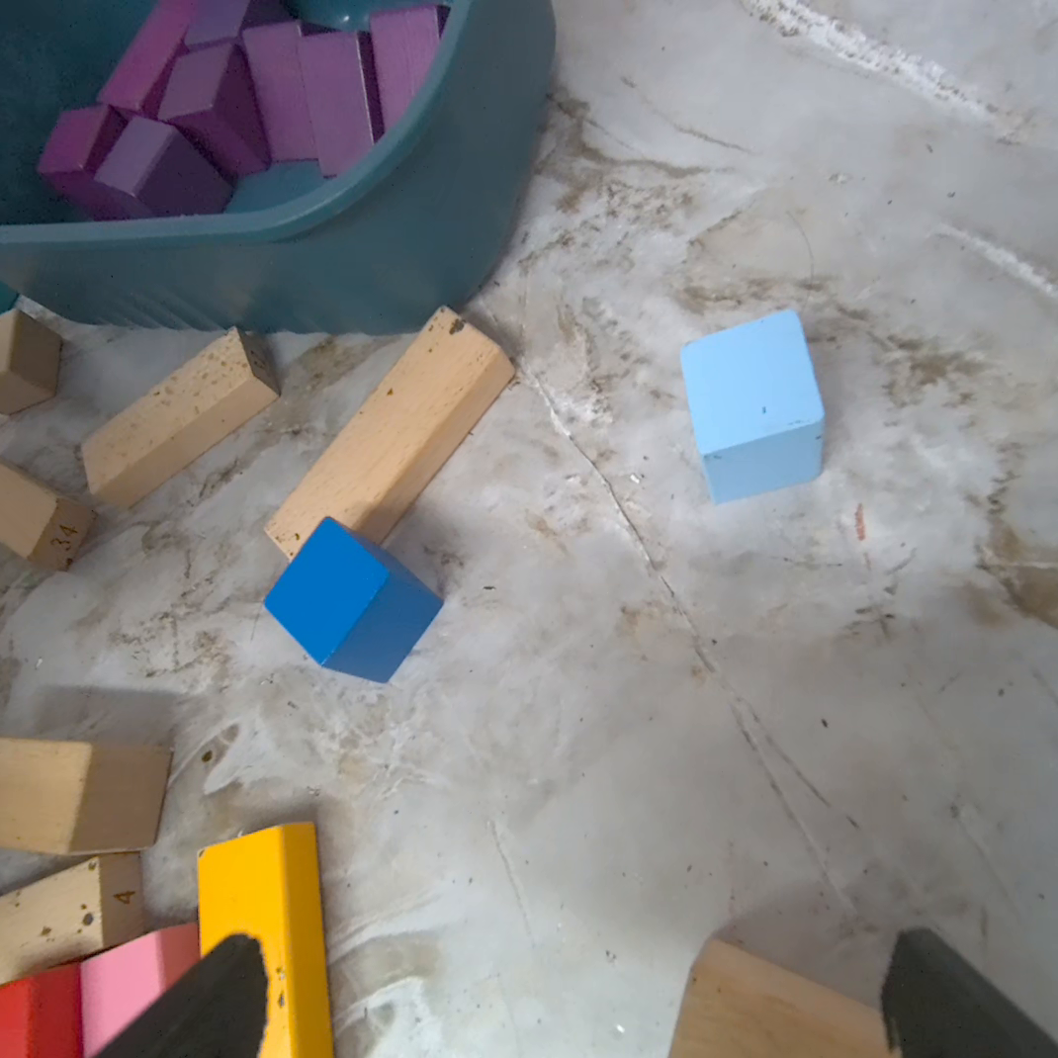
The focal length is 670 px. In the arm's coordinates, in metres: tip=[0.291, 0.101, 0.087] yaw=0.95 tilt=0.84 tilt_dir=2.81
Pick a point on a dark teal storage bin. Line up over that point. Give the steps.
Dark teal storage bin: at (339, 257)
Where the gripper would land: (675, 915)
Error right in the image ≈ -0.081 m
Error up in the image ≈ 0.162 m
Image right, in the arm's axes = (cos(yaw), sin(yaw)) = (cos(0.95), sin(0.95)) = (0.582, 0.813)
Image up, in the arm's axes = (-sin(yaw), cos(yaw)) = (-0.813, 0.582)
Move = error right * image right + error up * image up = -0.081 * (0.582, 0.813) + 0.162 * (-0.813, 0.582) = (-0.179, 0.028) m
Target = tip + move = (0.291, 0.101) + (-0.179, 0.028) = (0.112, 0.129) m
Length of the move = sqrt((-0.179)^2 + 0.028^2) = 0.181 m
Lined up already (within 0.02 m)? 0.181 >= 0.02, so no
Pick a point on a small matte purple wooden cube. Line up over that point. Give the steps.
Small matte purple wooden cube: at (161, 175)
Where the gripper would land: (675, 915)
Error right in the image ≈ -0.183 m
Error up in the image ≈ 0.243 m
Image right, in the arm's axes = (cos(yaw), sin(yaw)) = (cos(0.95), sin(0.95)) = (0.582, 0.813)
Image up, in the arm's axes = (-sin(yaw), cos(yaw)) = (-0.813, 0.582)
Move = error right * image right + error up * image up = -0.183 * (0.582, 0.813) + 0.243 * (-0.813, 0.582) = (-0.304, -0.007) m
Target = tip + move = (0.291, 0.101) + (-0.304, -0.007) = (-0.013, 0.094) m
Length of the move = sqrt((-0.304)^2 + (-0.007)^2) = 0.304 m
Lined up already (within 0.02 m)? 0.304 >= 0.02, so no
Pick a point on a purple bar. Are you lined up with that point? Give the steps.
Purple bar: at (339, 59)
Where the gripper would land: (675, 915)
Error right in the image ≈ -0.107 m
Error up in the image ≈ 0.270 m
Image right, in the arm's axes = (cos(yaw), sin(yaw)) = (cos(0.95), sin(0.95)) = (0.582, 0.813)
Image up, in the arm's axes = (-sin(yaw), cos(yaw)) = (-0.813, 0.582)
Move = error right * image right + error up * image up = -0.107 * (0.582, 0.813) + 0.270 * (-0.813, 0.582) = (-0.282, 0.070) m
Target = tip + move = (0.291, 0.101) + (-0.282, 0.070) = (0.009, 0.171) m
Length of the move = sqrt((-0.282)^2 + 0.070^2) = 0.291 m
Lined up (within 0.02 m)? 0.291 >= 0.02, so no
